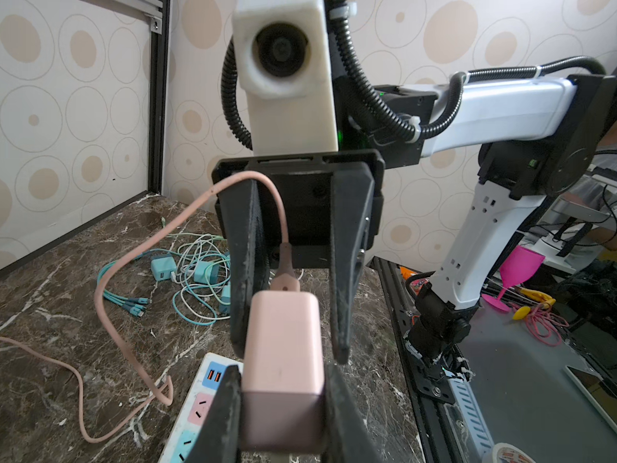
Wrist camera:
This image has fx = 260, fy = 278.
the pink plug seen at [282, 359] separation from fingertips (centimetres) = 2.0
